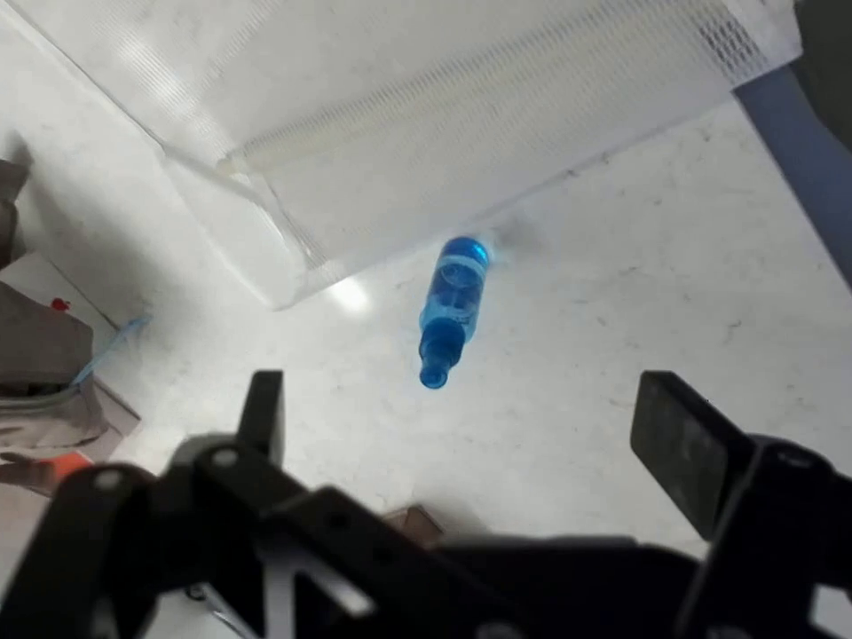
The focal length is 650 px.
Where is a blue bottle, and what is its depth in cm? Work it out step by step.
Pixel: (450, 307)
Opposite edges: (424, 304), (477, 321)
Span in the image = √((477 − 424)² + (321 − 304)²) = 56 px
Real span ≈ 3.1 cm
Depth = focal length × real span / span in the image = 650 × 3.1 / 56 = 36.0 cm
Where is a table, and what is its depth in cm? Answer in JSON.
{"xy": [650, 303], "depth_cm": 40.5}
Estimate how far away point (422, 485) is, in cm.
55.5
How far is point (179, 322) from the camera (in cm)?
52.3
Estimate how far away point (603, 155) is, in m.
0.364
